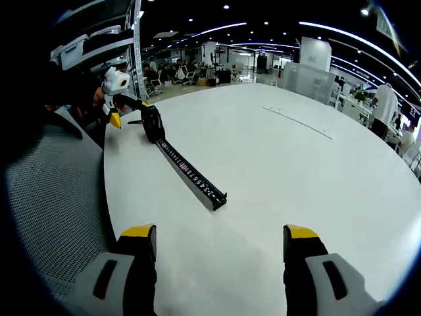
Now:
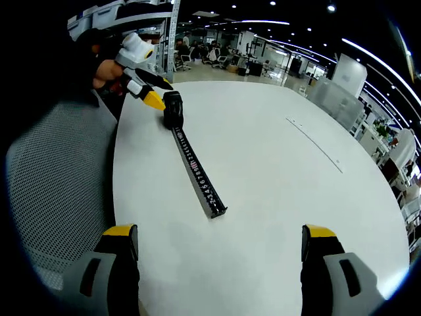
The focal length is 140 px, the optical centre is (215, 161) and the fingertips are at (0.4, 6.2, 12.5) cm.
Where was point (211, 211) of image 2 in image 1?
[211, 203]
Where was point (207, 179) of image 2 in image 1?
[199, 174]
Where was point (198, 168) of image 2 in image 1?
[188, 167]
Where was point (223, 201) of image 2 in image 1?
[220, 189]
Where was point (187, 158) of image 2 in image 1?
[176, 162]
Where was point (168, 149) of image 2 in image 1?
[156, 160]
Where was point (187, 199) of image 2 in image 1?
[184, 198]
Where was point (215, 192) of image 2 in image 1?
[210, 184]
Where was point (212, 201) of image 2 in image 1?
[210, 192]
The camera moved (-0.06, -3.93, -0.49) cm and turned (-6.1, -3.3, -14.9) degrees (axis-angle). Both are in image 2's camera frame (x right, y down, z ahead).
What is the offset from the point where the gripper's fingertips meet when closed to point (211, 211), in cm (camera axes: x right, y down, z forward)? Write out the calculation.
Same point in image 1: (211, 203)
Lens distortion: small
Corrected for the turn = (211, 203) rotated by (6.1, 3.3, 14.9) degrees = (210, 186)
Disparity in y = 186 − 211 = -25 px
Pixels from centre = 186 − 161 = 25 px
Depth = (focal length × move down − pixels from centre × move ahead) ÷ disparity = (140 × (-3.93) − 25 × (-0.49)) ÷ (-25) = (-550.2 − (-12.25)) ÷ (-25) = -537.95 ÷ (-25) = 21.5 cm
Right of the camera ≈ -0.7 cm
Down from the camera ≈ 8.0 cm
From the fingertips = (right, down, depth) − fingertips = (-0.7, 8.0, 21.5) − (0.4, 6.2, 12.5) = (-1.1, 1.8, 9.0) cm
Would the fingertips close on that exact spot? no
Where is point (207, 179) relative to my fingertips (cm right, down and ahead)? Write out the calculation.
Same point in image 1: (199, 174)
Lens distortion: small
Corrected for the turn = (199, 174) rotated by (6.1, 3.3, 14.9) degrees = (206, 156)
Disparity in y = 156 − 179 = -23 px
Pixels from centre = 156 − 161 = -5 px
Depth = (focal length × move down − pixels from centre × move ahead) ÷ disparity = (140 × (-3.93) − (-5) × (-0.49)) ÷ (-23) = (-550.2 − 2.45) ÷ (-23) = -552.65 ÷ (-23) = 24.0 cm
Right of the camera = (x − centre x) × depth ÷ focal length = (207 − 215) × 24.0 ÷ 140 = -1.4 cm
Down from the camera = (y − centre y) × depth ÷ focal length = (179 − 161) × 24.0 ÷ 140 = 3.1 cm
From the fingertips = (right, down, depth) − fingertips = (-1.4, 3.1, 24.0) − (0.4, 6.2, 12.5) = (-1.8, -3.1, 11.5) cm
Would the fingertips close on that exact spot? no
